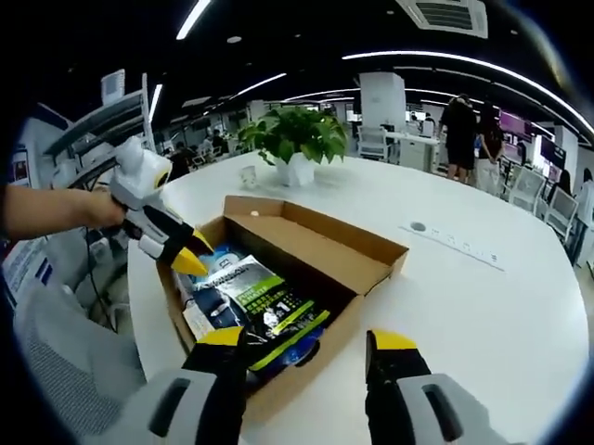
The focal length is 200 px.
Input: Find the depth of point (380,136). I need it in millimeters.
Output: 2696
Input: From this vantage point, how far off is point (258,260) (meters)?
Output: 0.308
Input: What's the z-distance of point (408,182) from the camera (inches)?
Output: 27.3
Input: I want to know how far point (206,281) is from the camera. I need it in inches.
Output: 9.7
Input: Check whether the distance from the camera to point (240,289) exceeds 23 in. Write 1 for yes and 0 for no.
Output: 0
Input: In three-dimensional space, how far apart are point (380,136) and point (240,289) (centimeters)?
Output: 326.9
